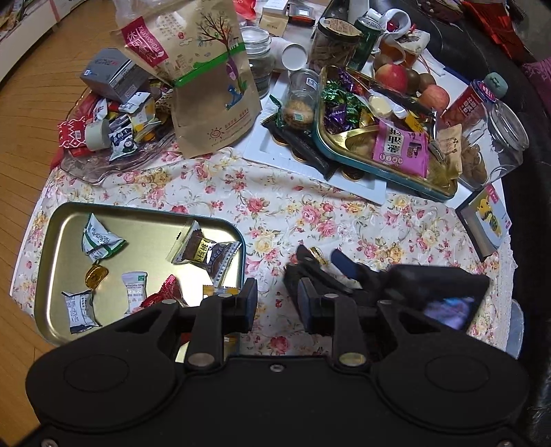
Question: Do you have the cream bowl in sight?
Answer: No.

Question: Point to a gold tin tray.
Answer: (149, 240)

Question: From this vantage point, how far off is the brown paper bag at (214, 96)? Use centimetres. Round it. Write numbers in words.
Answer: Thirty-one centimetres.

